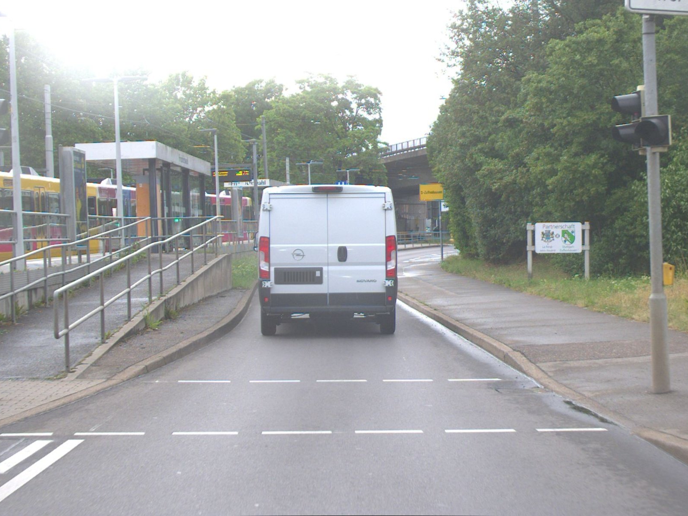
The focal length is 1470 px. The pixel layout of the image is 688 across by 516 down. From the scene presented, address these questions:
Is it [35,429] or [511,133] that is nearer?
[35,429]

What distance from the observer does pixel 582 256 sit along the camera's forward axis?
33471 millimetres

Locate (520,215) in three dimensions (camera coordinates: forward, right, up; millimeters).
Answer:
(41277, 4951, 1190)

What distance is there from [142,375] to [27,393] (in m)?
1.96

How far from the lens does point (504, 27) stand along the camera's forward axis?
47.8 m

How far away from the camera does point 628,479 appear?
28.9ft

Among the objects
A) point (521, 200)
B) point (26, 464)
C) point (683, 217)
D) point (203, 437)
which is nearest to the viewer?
point (26, 464)

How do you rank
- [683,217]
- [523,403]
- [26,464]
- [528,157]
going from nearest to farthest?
[26,464], [523,403], [683,217], [528,157]

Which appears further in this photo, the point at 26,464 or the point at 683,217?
the point at 683,217

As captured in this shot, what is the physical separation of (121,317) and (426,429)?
992 centimetres

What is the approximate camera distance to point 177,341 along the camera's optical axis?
18.4 metres

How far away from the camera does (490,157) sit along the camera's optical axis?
37.6 metres

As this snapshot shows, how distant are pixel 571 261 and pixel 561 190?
170 cm

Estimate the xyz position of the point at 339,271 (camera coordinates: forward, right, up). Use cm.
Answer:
(2065, -6, -19)

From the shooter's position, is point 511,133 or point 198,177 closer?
point 511,133

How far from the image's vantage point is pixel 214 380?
14.9 meters

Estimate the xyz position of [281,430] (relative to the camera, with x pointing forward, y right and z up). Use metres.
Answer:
(11.04, -0.47, -1.28)

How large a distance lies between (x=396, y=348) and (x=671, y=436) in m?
8.72

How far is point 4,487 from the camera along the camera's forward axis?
862 cm

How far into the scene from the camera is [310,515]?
25.2 feet

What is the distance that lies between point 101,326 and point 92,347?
2.05m

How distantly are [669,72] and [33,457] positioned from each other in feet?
84.6

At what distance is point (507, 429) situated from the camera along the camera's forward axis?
36.3 feet
